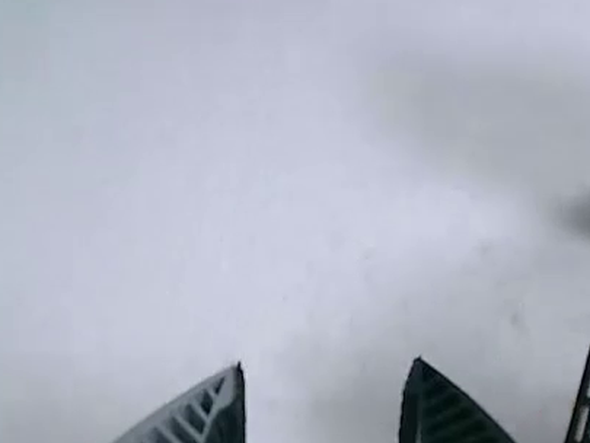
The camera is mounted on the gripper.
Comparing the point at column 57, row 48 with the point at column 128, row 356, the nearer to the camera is the point at column 128, row 356.
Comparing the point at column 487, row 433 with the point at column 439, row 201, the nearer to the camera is the point at column 487, row 433.
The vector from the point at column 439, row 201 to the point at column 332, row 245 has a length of 54 mm.
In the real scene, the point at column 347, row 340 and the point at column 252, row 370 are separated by 41 mm, point to point.
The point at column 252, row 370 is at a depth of 267 mm.
